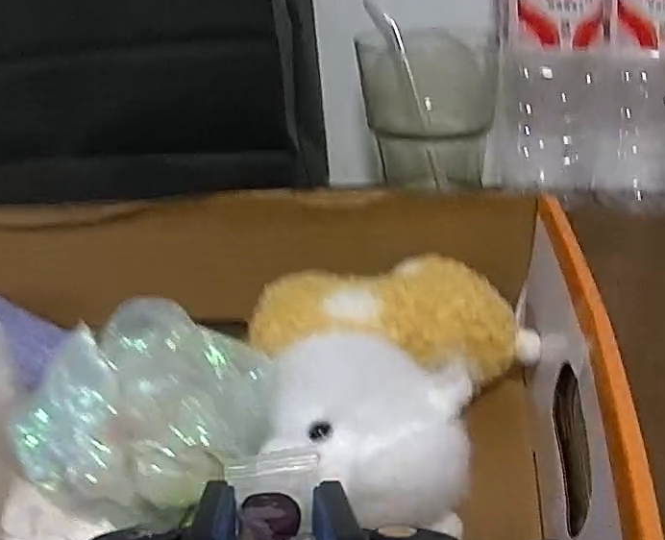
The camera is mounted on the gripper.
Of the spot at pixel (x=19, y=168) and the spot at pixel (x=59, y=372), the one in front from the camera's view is the spot at pixel (x=59, y=372).
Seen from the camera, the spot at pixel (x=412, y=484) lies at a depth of 18.9 cm.
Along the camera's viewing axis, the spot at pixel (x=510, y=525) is 23.3 cm out.
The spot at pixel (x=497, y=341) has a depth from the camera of 26.2 cm.
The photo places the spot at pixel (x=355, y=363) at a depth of 21.6 cm.
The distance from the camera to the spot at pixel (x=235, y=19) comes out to 34.7 cm.
